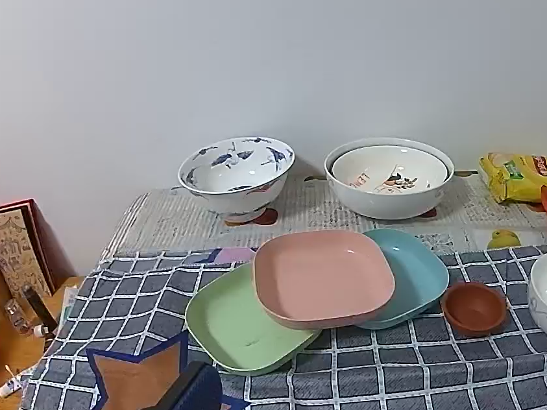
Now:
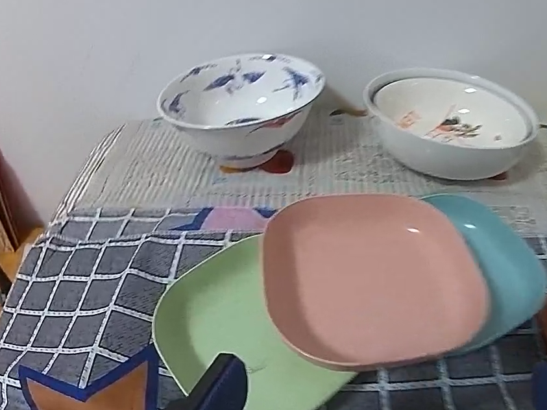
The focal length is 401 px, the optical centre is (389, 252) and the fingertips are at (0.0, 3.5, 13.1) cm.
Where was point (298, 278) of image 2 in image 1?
[277, 282]
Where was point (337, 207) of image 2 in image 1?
[301, 240]
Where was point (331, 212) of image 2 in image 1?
[297, 243]
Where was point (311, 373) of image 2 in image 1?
[287, 339]
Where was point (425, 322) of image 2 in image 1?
[356, 301]
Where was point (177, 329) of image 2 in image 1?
[201, 321]
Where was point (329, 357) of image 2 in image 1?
[293, 318]
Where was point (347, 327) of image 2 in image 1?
[307, 308]
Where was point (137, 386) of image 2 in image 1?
[174, 355]
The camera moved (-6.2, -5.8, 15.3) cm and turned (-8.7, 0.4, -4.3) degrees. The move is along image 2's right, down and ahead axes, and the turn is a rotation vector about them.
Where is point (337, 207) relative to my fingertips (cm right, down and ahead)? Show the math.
Match in image 1: (301, 240)
Lens distortion: small
Without the rotation = (301, 240) rotated by (8.7, -0.4, 4.3) degrees = (300, 171)
Shift in x = 300 - 337 = -37 px
Pixels from centre = 300 - 389 = -89 px
Depth = (focal length * move right - pixels from centre * move ahead) / shift = (401 * (-6.2) - (-89) * 15.3) / (-37) = (-2486.2 - (-1361.7)) / (-37) = -1124.5 / (-37) = 30.4 cm
Right of the camera = (x - centre x) * depth / focal length = (337 - 389) * 30.4 / 401 = -3.9 cm
Down from the camera = (y - centre y) * depth / focal length = (207 - 252) * 30.4 / 401 = -3.4 cm
Offset = (right, down, depth) - fingertips = (-3.9, -3.4, 30.4) - (0.0, 3.5, 13.1) = (-3.9, -6.9, 17.3) cm
Between the fingers? no
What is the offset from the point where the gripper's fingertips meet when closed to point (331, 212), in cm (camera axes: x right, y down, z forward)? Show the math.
Match in image 1: (297, 243)
Lens distortion: small
Without the rotation = (297, 243) rotated by (8.7, -0.4, 4.3) degrees = (296, 174)
Shift in y = 174 - 212 = -38 px
Pixels from centre = 174 - 252 = -78 px
Depth = (focal length * move down - pixels from centre * move ahead) / shift = (401 * (-5.8) - (-78) * 15.3) / (-38) = (-2325.8 - (-1193.4)) / (-38) = -1132.4 / (-38) = 29.8 cm
Right of the camera = (x - centre x) * depth / focal length = (331 - 389) * 29.8 / 401 = -4.3 cm
Down from the camera = (y - centre y) * depth / focal length = (212 - 252) * 29.8 / 401 = -3.0 cm
Offset = (right, down, depth) - fingertips = (-4.3, -3.0, 29.8) - (0.0, 3.5, 13.1) = (-4.3, -6.5, 16.7) cm
Between the fingers? no
